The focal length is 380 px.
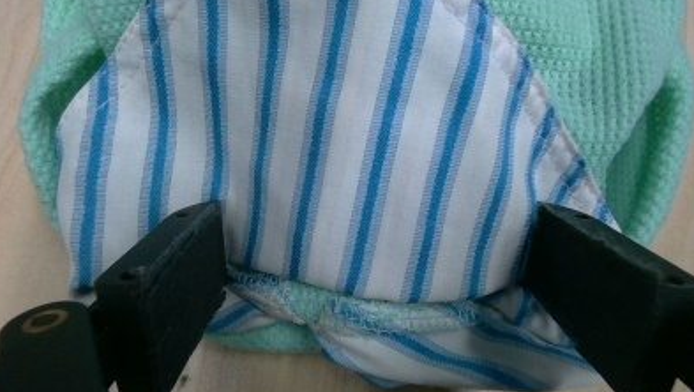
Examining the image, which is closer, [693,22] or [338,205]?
[338,205]

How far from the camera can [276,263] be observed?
0.087 metres

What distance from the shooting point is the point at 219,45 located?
0.079 meters

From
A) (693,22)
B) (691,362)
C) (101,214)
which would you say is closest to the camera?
(691,362)

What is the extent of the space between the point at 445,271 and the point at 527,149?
0.105ft

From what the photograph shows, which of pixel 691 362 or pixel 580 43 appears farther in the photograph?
pixel 580 43

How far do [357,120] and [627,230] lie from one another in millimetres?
87

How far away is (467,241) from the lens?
0.084 meters

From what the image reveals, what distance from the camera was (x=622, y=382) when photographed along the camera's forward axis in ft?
0.218

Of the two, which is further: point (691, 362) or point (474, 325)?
point (474, 325)

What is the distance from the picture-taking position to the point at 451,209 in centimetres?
8.3

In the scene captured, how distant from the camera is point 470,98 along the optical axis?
0.266ft

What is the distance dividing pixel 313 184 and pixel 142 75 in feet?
0.145

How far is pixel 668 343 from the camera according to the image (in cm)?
6.2

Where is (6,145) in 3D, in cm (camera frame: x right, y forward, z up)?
(-9.7, 10.7, 1.4)

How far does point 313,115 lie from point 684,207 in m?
0.118

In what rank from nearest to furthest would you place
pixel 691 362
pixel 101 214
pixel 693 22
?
1. pixel 691 362
2. pixel 101 214
3. pixel 693 22

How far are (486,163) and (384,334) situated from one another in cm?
4.4

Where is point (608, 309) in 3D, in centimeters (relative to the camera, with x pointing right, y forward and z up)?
(4.7, 6.9, -2.0)

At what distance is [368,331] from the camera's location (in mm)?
85

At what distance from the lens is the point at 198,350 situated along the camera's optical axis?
10.2 cm

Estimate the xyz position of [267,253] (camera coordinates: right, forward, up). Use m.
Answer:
(-0.018, 0.087, -0.013)

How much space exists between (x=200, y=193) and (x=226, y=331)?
3.8cm
